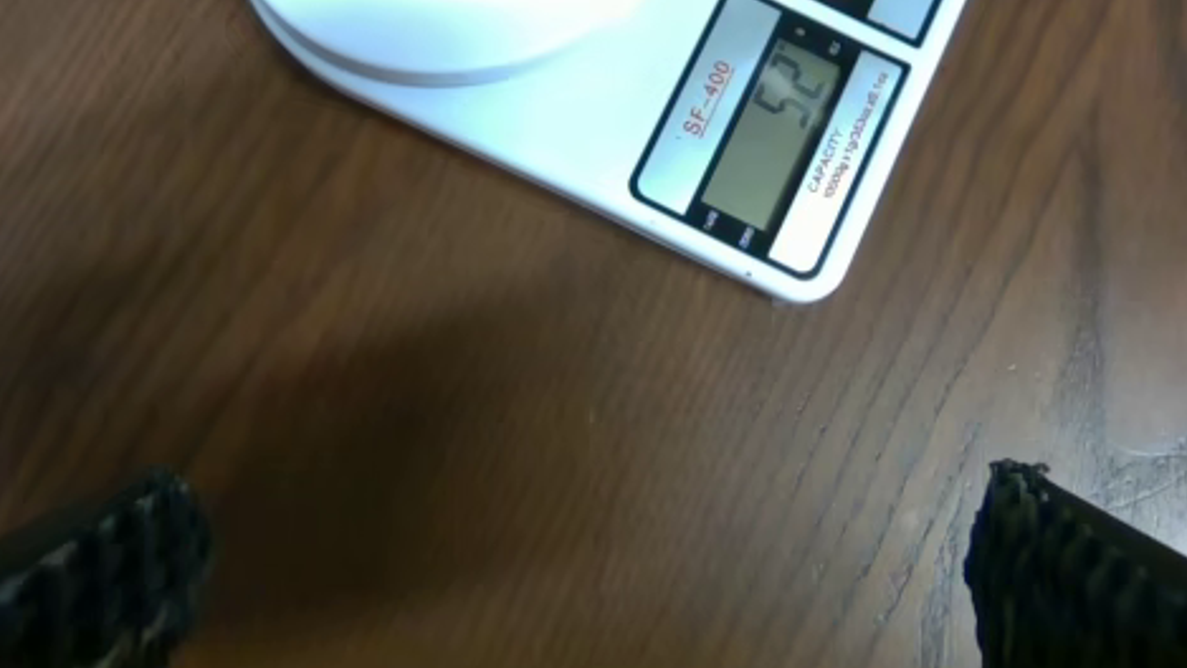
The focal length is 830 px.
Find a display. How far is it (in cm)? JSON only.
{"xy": [795, 89], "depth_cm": 22.4}
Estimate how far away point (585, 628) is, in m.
0.215
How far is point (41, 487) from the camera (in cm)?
23.7
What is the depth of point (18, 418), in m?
0.243
